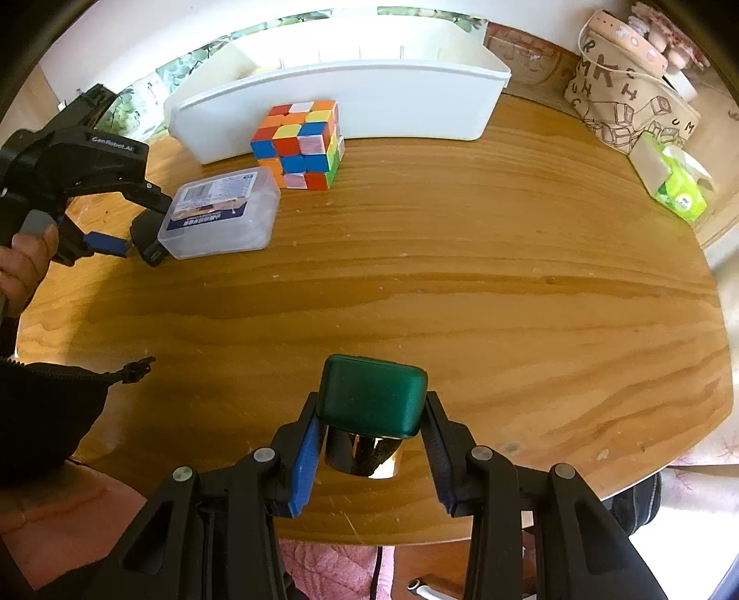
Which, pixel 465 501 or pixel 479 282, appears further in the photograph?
pixel 479 282

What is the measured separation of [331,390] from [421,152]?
22.2 cm

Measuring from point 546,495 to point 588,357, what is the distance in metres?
0.150

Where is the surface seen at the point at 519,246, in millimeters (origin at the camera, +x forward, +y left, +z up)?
(186, -108, 59)

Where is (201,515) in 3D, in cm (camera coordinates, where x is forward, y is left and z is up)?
(5.5, 4.8, -5.2)

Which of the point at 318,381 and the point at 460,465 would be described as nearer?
the point at 460,465

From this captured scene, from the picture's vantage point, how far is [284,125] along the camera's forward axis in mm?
158

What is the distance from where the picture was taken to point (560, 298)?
17.4 cm

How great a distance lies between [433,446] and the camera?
0.086 meters

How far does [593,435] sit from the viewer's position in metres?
0.144

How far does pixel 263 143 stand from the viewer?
157 millimetres

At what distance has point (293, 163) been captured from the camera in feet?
0.580

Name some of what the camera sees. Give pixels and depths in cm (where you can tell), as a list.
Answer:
- green tissue pack (675, 185)
- clear plastic box (222, 213)
- dark green cap (370, 383): 9.1 cm
- scrambled colour cube (300, 143): 15.9 cm
- patterned bag (633, 93)
- dark sleeve (46, 416)

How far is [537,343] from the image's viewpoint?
0.165 meters

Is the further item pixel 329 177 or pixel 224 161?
pixel 224 161

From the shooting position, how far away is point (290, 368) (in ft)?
0.535

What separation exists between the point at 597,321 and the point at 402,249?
0.522 ft

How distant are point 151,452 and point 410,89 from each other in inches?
13.22
